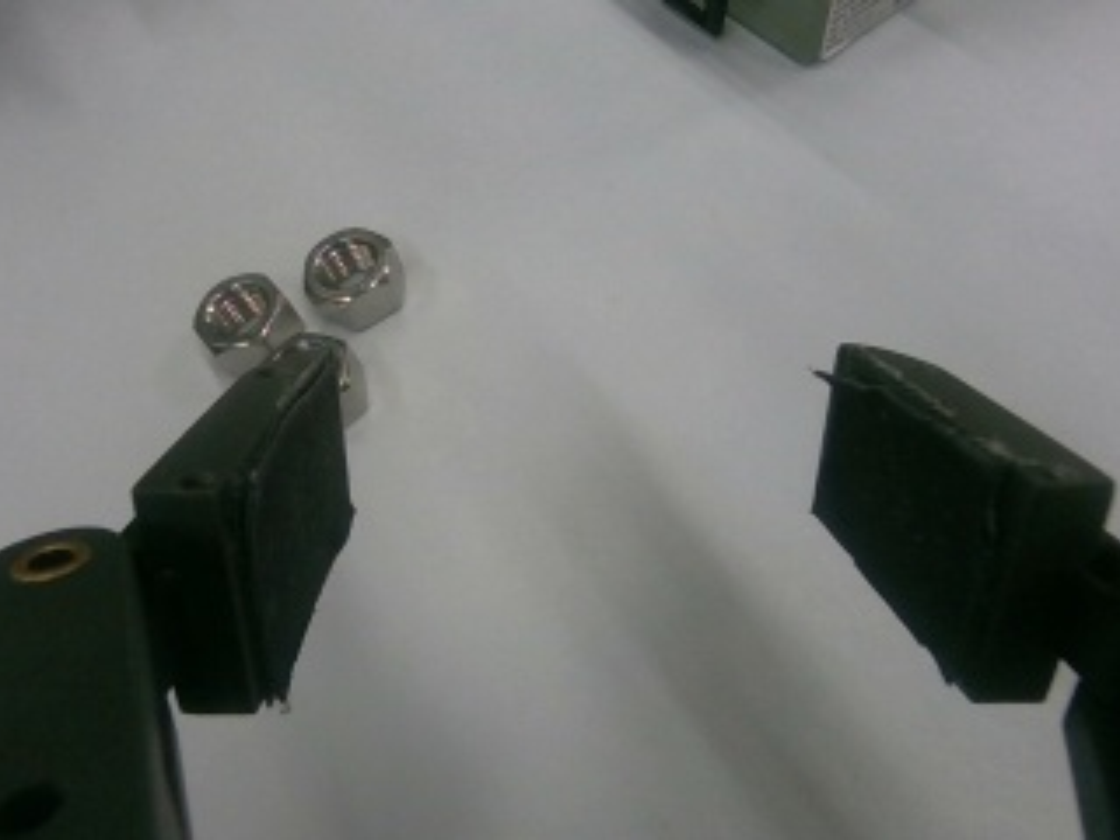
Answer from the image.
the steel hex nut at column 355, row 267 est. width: 22 millimeters
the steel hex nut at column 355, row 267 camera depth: 180 millimeters
